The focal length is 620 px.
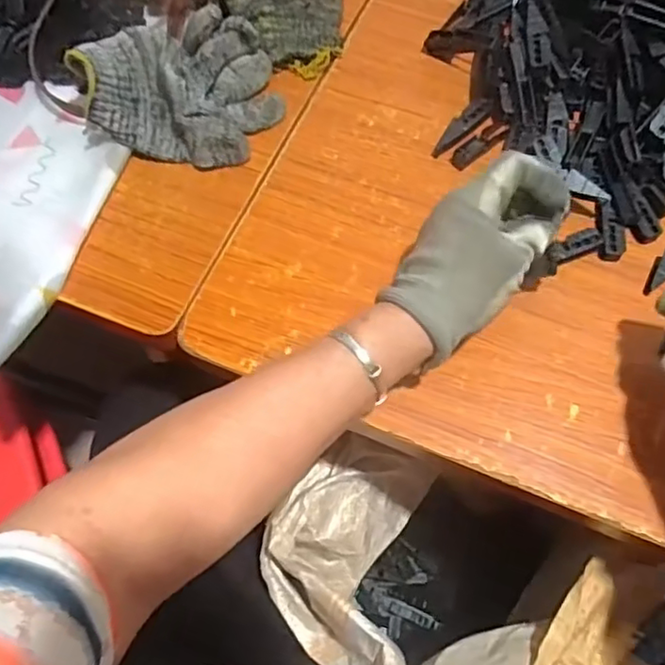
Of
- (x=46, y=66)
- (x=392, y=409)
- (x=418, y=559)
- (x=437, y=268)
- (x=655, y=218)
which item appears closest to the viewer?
(x=437, y=268)

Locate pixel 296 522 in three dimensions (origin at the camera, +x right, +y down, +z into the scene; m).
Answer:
(-0.030, 0.160, 0.518)

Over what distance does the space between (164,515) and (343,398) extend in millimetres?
112

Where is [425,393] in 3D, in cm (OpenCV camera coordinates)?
(6.4, 4.2, 42.3)

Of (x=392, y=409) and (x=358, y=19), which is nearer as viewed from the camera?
(x=392, y=409)

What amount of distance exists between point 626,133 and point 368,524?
0.391 metres

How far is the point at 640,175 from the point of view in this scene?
47.7cm

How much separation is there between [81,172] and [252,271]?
6.42 inches

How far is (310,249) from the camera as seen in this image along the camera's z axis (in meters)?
0.472

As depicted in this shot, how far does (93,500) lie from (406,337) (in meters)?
0.183

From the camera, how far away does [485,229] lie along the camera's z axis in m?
0.371

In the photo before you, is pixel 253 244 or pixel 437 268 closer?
pixel 437 268

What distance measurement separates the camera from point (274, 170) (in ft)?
1.640

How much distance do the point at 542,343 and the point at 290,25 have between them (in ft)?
1.115

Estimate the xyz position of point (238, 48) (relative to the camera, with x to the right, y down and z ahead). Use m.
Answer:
(-0.075, -0.228, 0.511)

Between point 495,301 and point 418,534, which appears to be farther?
point 418,534

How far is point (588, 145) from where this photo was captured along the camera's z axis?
1.591ft

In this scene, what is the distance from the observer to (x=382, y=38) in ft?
1.829

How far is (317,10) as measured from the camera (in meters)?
0.554

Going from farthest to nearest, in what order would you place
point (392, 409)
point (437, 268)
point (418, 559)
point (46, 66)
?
point (418, 559), point (46, 66), point (392, 409), point (437, 268)

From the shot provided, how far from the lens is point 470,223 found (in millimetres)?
370

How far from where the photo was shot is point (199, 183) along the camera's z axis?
1.655ft

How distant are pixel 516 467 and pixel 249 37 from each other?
1.264 feet
